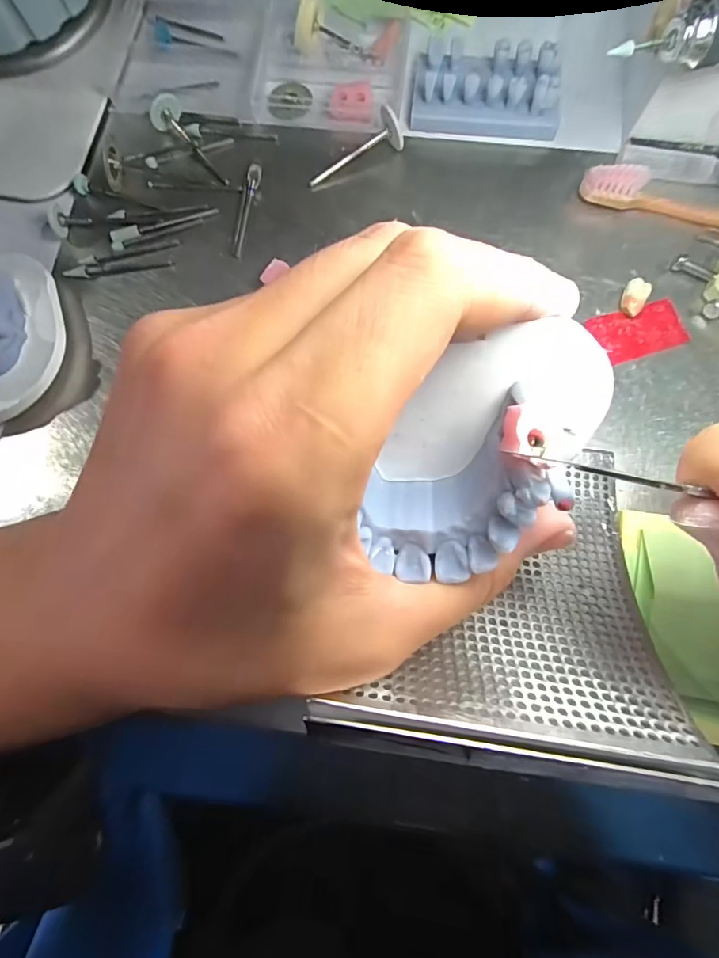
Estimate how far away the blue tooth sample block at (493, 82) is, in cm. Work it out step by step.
Opposite edges: (411, 88), (560, 88)
True size ≈ 7.0 cm
Size in pixels = 560 − 411 = 149 px
Focal length ≈ 450 px
Distance = focal length × true size / size in pixels = 450 × 7.0 / 149 = 21.1 cm
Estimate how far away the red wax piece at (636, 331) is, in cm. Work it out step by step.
Opposite edges: (598, 343), (680, 320)
True size ≈ 3.6 cm
Size in pixels = √((680 − 598)² + (343 − 320)²) = 85 px
Distance = focal length × true size / size in pixels = 450 × 3.6 / 85 = 19.1 cm
